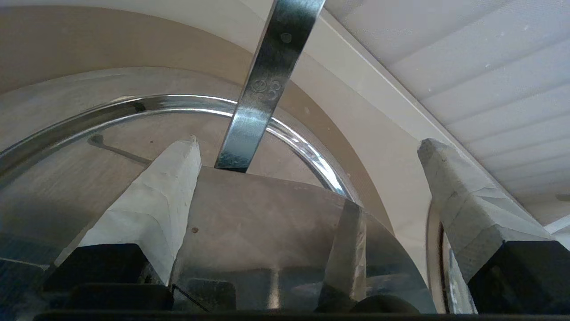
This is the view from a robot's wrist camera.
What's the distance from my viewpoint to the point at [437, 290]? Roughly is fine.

285 millimeters

